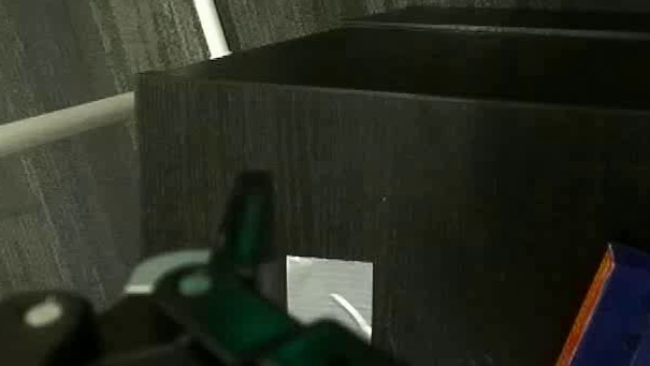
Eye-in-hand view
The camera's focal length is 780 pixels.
- depth of the spot at column 48, row 9 (inches): 59
- distance from the spot at column 326, row 190 to the spot at column 408, row 134 (inches): 2
- the spot at column 408, row 134 range from camera (inches): 16
- the spot at column 10, row 247 or the spot at column 153, row 176 farther away: spot at column 10, row 247
- the spot at column 385, row 271 depth (inches): 17
- depth reading for the spot at column 538, row 349 (inches): 16
